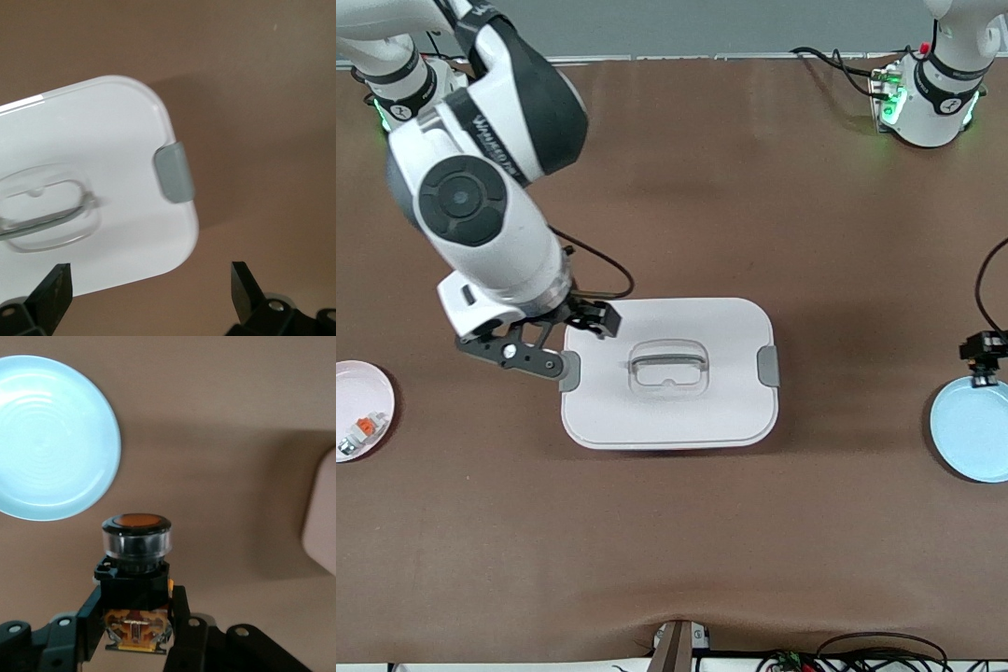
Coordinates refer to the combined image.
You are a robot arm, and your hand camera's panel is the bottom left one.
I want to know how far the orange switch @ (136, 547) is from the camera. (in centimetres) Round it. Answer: Roughly 13 cm.
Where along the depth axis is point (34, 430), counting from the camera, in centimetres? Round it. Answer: Roughly 31 cm.
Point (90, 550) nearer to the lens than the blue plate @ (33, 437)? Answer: No.
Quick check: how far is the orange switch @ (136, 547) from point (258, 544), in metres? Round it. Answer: Roughly 0.37 m.
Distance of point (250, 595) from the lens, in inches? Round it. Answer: Roughly 19 in.
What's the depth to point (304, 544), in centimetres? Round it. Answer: Roughly 46 cm.
